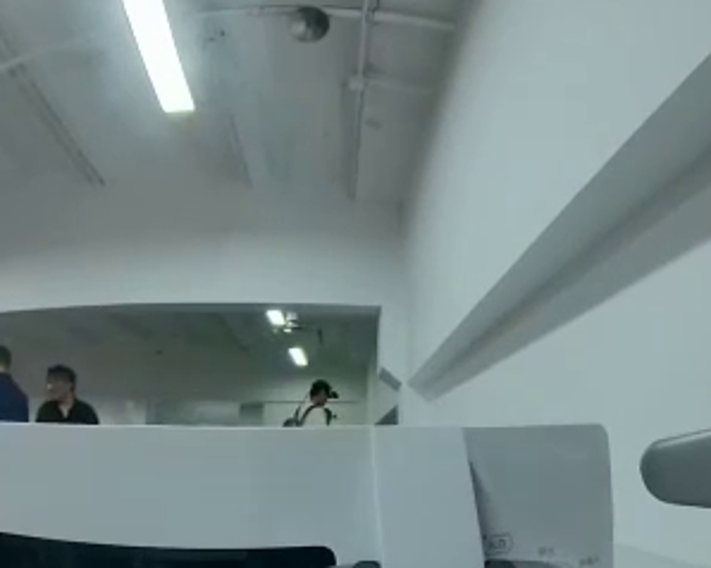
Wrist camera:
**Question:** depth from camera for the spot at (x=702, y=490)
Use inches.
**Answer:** 2.7 in.

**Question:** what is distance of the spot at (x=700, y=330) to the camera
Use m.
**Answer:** 0.452 m.

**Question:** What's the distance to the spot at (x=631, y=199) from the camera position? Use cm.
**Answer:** 62.9 cm.

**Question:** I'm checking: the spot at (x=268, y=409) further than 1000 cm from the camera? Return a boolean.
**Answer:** False

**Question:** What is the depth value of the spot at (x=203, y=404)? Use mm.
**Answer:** 5301 mm.

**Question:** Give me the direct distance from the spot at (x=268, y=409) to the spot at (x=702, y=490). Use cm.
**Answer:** 573.8 cm.

